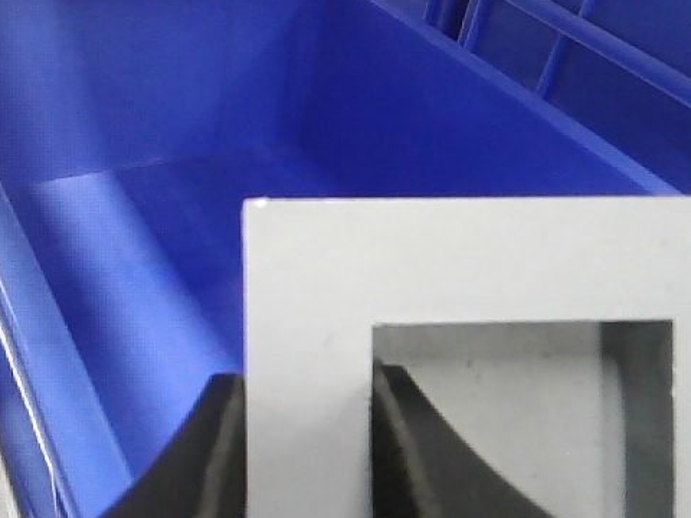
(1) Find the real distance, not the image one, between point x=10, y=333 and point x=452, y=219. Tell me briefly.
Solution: Just about 18.7 cm.
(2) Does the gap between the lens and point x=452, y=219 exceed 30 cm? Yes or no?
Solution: No.
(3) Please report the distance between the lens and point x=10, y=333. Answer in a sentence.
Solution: The depth is 24.1 cm.
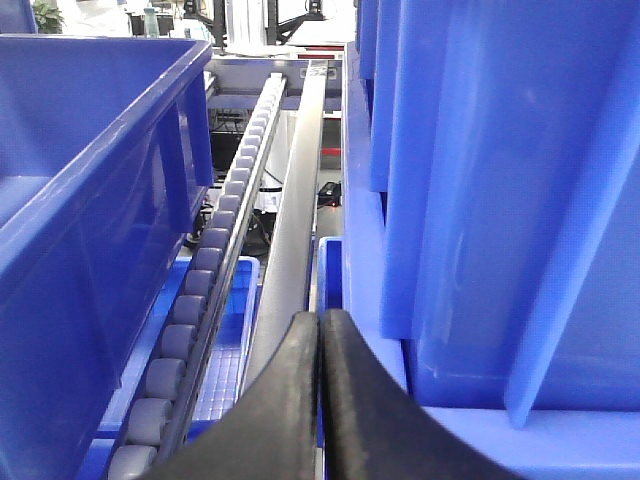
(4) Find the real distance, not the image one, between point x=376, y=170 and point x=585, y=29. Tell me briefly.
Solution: Just about 16.5 cm.
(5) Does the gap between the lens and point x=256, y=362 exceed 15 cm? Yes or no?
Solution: Yes.
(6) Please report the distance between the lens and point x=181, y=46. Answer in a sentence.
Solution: The depth is 54.1 cm.
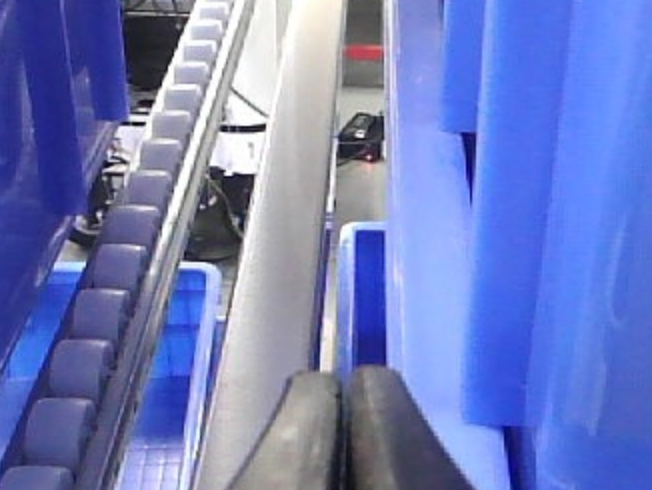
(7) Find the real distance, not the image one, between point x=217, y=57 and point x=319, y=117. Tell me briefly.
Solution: Just about 8.7 cm.
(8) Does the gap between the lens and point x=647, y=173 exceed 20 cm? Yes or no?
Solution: No.
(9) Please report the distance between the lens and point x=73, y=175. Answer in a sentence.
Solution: The depth is 50.8 cm.
